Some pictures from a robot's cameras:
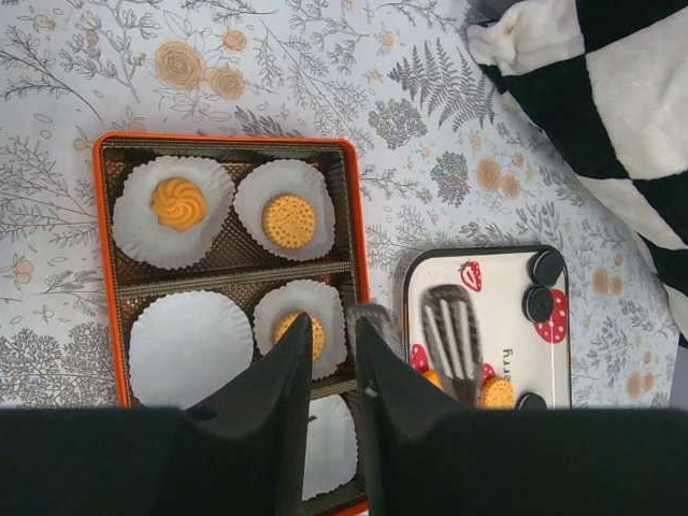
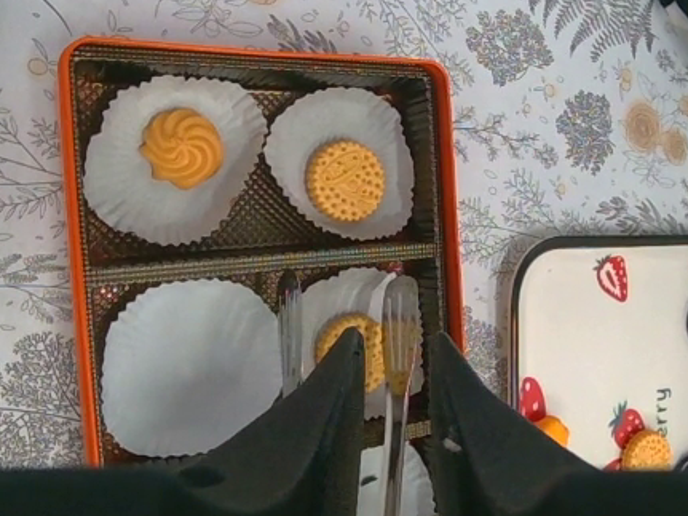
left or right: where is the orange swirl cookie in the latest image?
left
